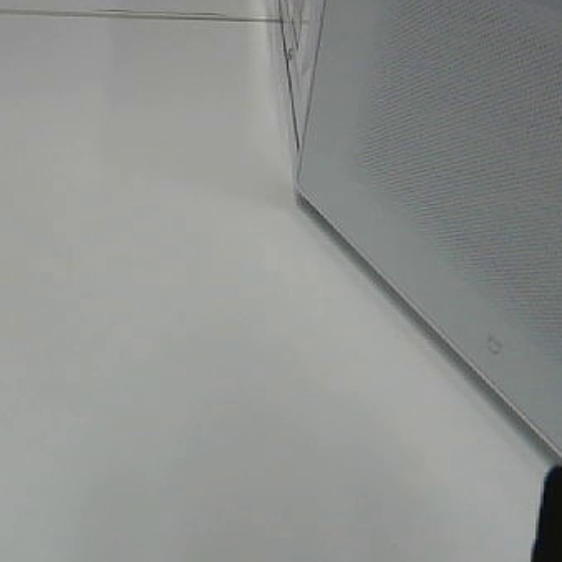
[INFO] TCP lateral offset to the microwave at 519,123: 13.4 cm to the right
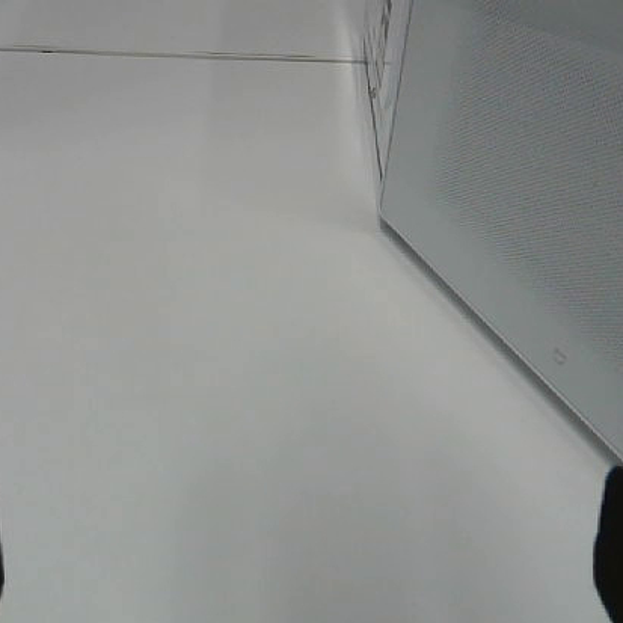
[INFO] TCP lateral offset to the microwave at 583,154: 13.4 cm to the right
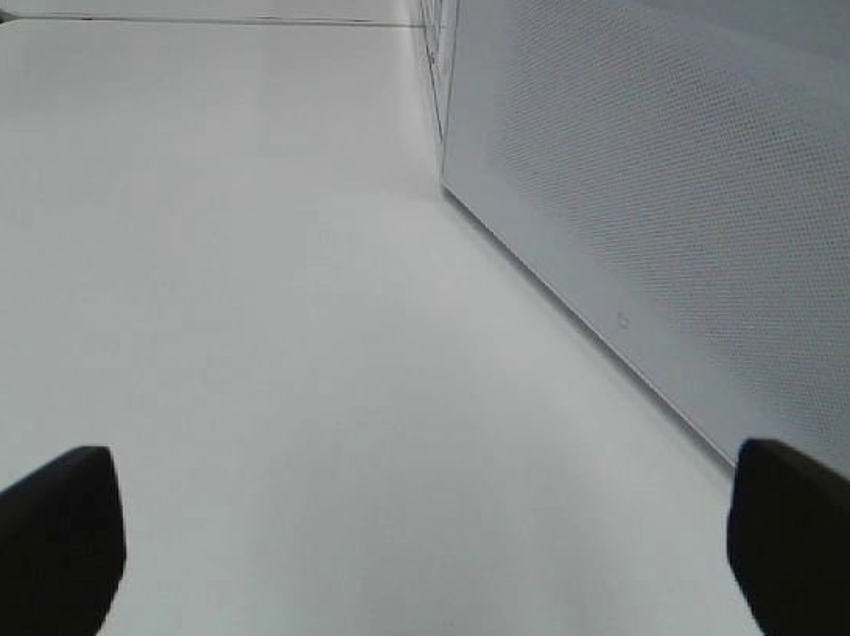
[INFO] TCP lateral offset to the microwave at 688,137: 11.8 cm to the right
